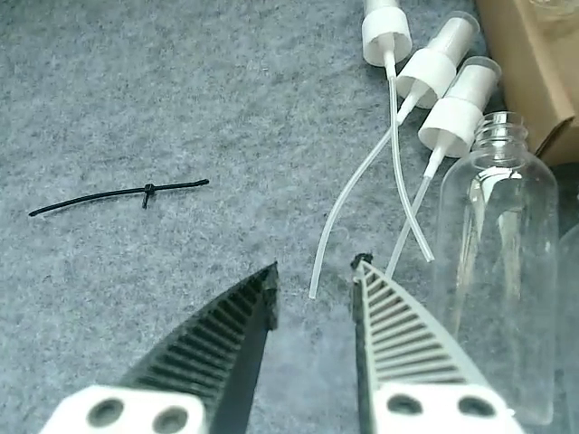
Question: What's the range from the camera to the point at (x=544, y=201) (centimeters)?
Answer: Roughly 17.3 centimeters from the viewpoint.

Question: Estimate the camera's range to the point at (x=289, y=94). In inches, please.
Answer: I'd say 8.7 inches.

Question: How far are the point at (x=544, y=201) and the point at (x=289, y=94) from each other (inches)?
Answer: My estimate is 5.2 inches.

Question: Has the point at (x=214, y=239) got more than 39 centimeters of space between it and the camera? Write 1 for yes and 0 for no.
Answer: 0

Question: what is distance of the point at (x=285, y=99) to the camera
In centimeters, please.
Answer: Close to 21.9 centimeters.

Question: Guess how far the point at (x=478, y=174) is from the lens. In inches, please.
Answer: Maybe 6.5 inches.

